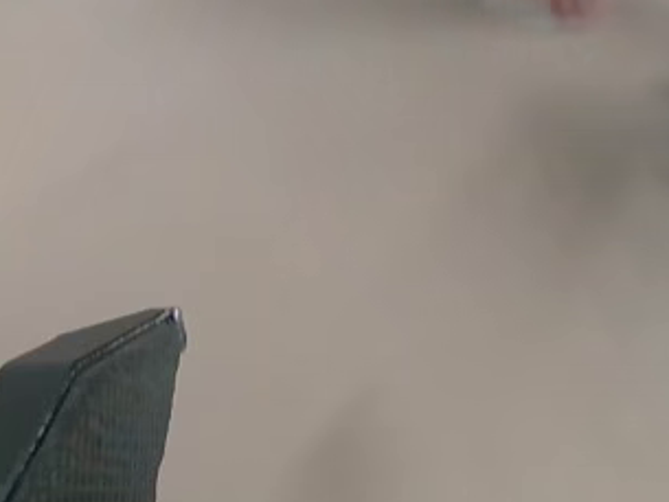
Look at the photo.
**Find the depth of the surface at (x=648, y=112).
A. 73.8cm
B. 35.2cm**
B.

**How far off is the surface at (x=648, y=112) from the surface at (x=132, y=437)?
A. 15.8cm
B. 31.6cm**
B.

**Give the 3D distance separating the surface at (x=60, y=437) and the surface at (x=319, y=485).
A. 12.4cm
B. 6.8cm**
A.

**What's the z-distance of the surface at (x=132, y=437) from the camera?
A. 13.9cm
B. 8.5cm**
B.

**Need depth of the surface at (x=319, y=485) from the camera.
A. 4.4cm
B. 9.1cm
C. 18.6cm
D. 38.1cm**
C.

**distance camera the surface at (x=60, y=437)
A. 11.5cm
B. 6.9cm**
B.

